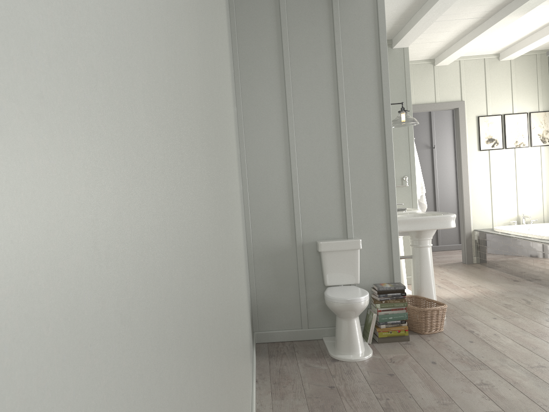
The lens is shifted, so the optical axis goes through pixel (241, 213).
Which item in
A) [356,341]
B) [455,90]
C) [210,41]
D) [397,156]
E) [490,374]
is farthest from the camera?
[455,90]

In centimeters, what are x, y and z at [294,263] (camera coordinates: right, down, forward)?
(41, 39, 372)

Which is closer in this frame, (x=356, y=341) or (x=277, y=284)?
(x=356, y=341)

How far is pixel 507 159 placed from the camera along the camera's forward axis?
20.9 ft

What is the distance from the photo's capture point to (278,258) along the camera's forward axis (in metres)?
3.73

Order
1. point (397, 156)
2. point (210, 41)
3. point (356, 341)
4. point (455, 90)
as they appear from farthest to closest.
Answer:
point (455, 90) > point (397, 156) > point (356, 341) > point (210, 41)

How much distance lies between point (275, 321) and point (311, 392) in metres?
1.00

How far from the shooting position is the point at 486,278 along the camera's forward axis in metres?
5.46

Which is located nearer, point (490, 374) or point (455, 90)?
point (490, 374)

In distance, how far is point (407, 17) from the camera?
4.63 metres

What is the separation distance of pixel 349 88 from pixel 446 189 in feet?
15.7

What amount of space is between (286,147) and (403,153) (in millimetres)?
2285

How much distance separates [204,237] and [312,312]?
2972 millimetres

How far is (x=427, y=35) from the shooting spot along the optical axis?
5256 mm

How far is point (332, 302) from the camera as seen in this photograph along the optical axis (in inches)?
129

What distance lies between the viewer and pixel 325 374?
3045 mm

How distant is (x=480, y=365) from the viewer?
3.00 metres

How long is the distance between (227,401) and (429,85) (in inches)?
244

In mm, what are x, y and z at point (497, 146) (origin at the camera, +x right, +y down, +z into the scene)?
(3433, -892, 6341)

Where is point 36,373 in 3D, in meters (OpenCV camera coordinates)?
(-0.10, 0.07, 0.22)

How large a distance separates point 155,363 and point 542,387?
293cm

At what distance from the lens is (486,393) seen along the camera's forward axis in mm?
2614

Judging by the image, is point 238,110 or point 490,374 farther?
point 238,110
